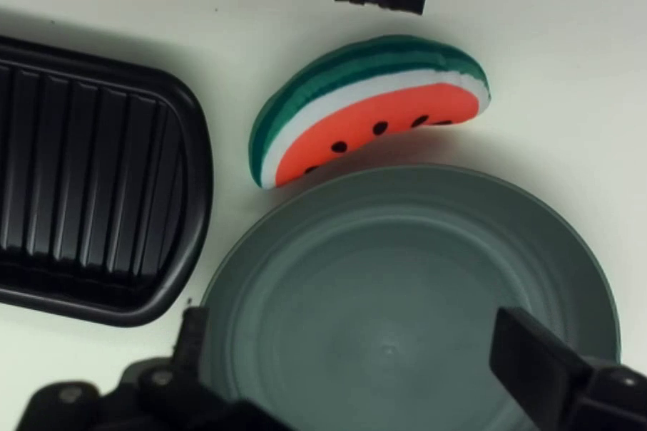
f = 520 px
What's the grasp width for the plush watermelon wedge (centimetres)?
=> 4.8
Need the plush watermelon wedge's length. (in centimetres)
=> 12.1
